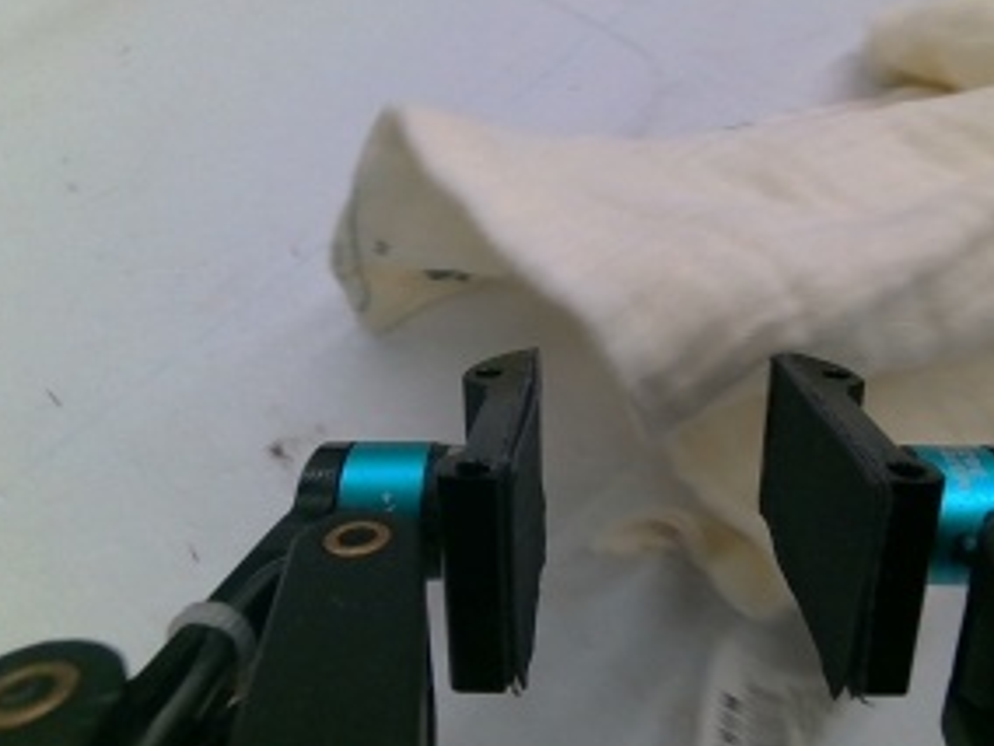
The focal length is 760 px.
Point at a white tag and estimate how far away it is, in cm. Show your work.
Position in the image: (764, 705)
Edge pixels: (706, 693), (831, 706)
Apparent size = sqrt((831 - 706)^2 + (706 - 693)^2) = 126 px
Physical size: about 2.4 cm
Depth = focal length * physical size / apparent size = 760 * 2.4 / 126 = 14.5 cm
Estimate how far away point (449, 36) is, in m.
0.249
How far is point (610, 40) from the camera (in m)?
0.248
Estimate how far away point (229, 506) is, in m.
0.163
